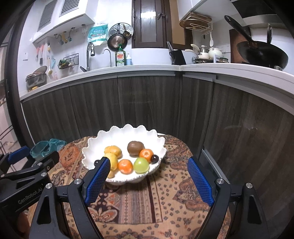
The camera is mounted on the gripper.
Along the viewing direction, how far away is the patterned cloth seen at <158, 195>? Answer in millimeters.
The patterned cloth seen at <158, 195> sits about 263 millimeters away.
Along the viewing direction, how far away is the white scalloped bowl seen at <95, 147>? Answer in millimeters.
The white scalloped bowl seen at <95, 147> sits about 397 millimeters away.
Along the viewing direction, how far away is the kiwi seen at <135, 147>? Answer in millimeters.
The kiwi seen at <135, 147> sits about 377 millimeters away.
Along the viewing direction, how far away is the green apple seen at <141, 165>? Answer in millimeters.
The green apple seen at <141, 165> sits about 314 millimeters away.
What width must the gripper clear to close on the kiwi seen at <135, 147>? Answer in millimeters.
Just about 52 millimeters.
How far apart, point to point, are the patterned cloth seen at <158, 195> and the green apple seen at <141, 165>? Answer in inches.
3.9 inches
